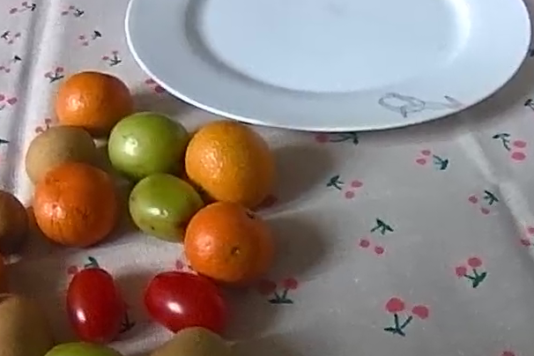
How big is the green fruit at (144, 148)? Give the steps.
Real span ≈ 2.7 cm
Edges: (133, 179), (158, 114)
Apparent span = sqrt((158 - 133)^2 + (179 - 114)^2) = 70 px
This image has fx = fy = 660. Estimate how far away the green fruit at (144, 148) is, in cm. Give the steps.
Depth = focal length * real span / apparent span = 660 * 2.7 / 70 = 25.5 cm
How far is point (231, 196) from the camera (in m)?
0.232
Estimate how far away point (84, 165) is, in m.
0.230
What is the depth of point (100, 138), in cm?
25.7
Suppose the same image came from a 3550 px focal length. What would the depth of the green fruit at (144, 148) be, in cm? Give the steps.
Depth = focal length * real span / apparent span = 3550 * 2.7 / 70 = 136.9 cm
